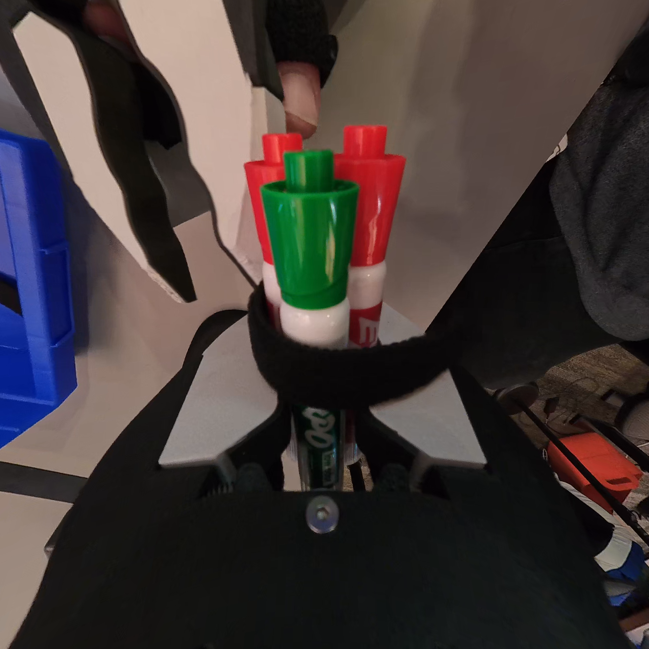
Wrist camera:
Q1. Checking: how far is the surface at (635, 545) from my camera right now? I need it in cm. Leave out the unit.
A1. 121.5

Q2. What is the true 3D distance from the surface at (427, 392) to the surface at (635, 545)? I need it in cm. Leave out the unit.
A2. 201.8

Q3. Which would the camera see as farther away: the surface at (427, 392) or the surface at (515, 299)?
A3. surface at (515, 299)

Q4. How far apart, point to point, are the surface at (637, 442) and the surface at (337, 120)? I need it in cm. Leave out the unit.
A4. 272.9

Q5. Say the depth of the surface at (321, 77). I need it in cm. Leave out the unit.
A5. 9.5

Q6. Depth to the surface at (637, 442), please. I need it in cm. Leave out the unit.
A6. 177.3

